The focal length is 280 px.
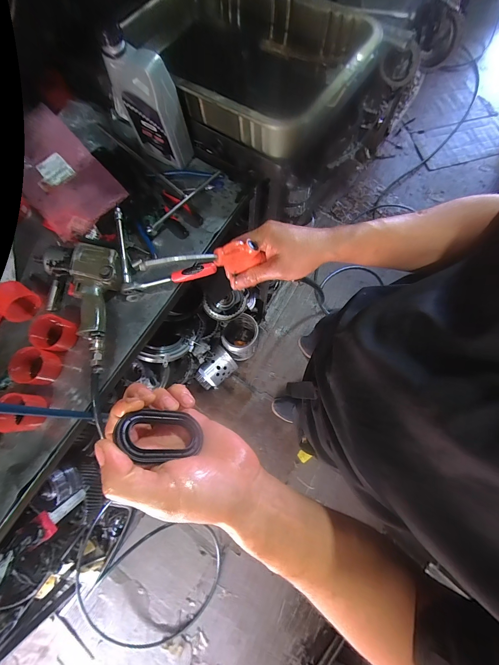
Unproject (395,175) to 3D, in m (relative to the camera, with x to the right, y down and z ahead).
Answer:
(0.782, -0.839, 1.519)

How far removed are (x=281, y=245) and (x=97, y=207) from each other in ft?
1.642

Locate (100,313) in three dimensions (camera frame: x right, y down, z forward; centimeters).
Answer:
(-28.7, -3.7, 54.9)

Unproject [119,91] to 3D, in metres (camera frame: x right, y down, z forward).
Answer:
(-0.259, -0.478, 0.564)

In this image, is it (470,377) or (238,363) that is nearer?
(470,377)

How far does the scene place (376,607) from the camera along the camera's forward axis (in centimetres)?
24.4

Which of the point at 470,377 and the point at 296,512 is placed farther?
the point at 296,512

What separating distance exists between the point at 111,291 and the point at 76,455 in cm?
50.4

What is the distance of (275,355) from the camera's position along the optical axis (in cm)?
137.2

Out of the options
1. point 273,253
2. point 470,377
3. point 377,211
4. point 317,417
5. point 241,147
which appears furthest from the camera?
point 377,211

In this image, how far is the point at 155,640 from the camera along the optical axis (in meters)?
1.074

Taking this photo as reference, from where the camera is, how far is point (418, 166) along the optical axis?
1.505 meters

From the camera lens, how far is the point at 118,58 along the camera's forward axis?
49.8 centimetres

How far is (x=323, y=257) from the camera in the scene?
0.356 m

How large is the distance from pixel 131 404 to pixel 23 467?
0.465 m

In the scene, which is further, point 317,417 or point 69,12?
point 69,12

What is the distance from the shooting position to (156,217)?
2.090 ft

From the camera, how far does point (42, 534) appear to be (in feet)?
1.923

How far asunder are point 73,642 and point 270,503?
5.060 feet

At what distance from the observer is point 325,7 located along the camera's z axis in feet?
2.035

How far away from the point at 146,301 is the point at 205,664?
1388 mm

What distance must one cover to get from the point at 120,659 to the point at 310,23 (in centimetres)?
208.8

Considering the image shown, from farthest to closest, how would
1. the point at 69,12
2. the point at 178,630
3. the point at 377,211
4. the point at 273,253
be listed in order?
the point at 377,211 → the point at 178,630 → the point at 69,12 → the point at 273,253
